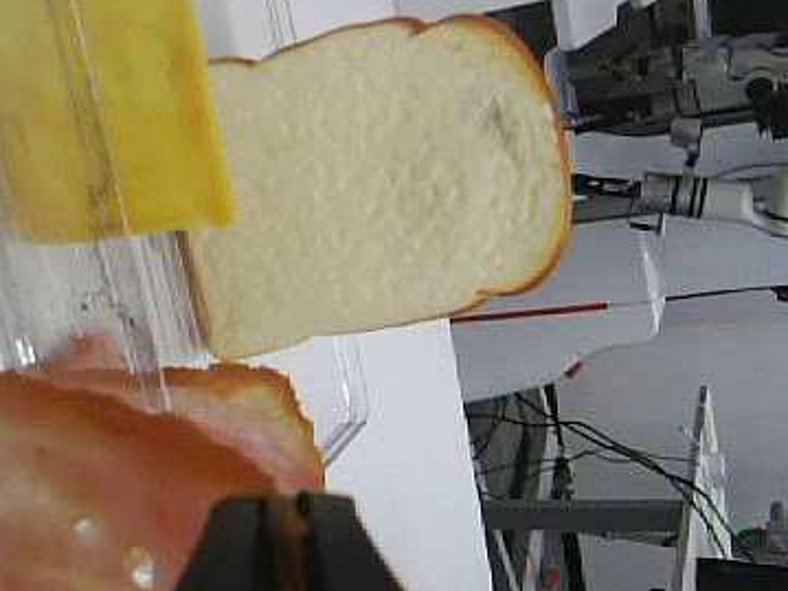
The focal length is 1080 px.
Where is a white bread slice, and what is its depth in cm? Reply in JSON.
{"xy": [394, 148], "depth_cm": 35.5}
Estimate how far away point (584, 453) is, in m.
3.20
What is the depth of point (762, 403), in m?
3.04
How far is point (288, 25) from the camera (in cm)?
37.6
